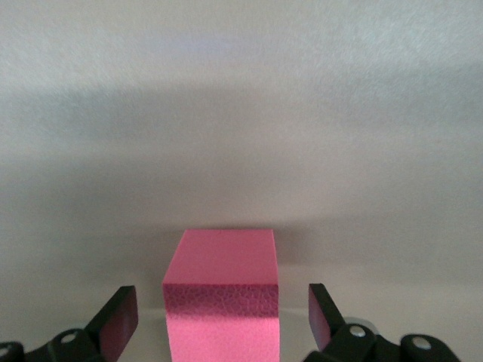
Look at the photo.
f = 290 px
In this image, how far are the gripper's fingertips from the red block @ (220, 291)? In inches, please. Just the number.
1.0
